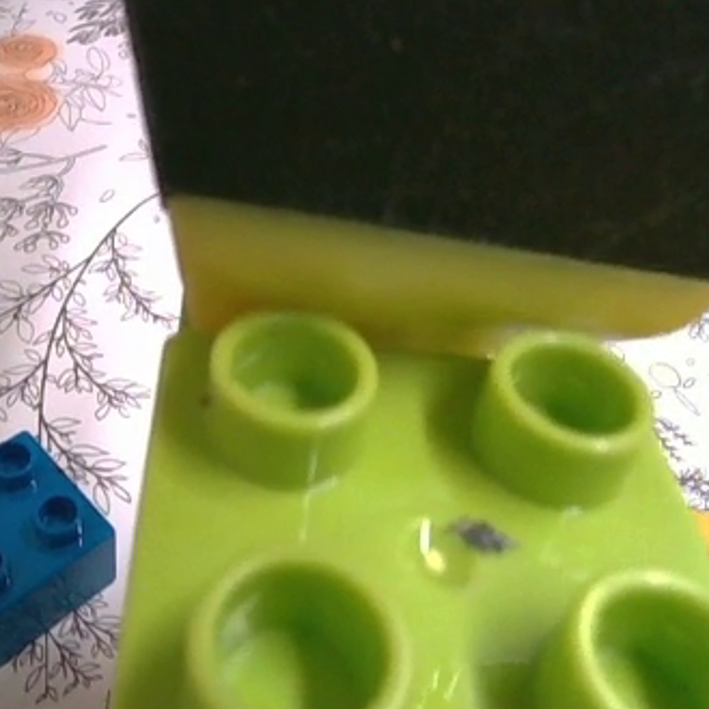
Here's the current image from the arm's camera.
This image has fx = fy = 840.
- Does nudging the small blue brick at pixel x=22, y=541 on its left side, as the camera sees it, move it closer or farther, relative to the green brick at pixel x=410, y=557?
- closer
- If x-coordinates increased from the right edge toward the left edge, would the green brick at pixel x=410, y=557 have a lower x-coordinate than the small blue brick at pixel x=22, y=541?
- yes
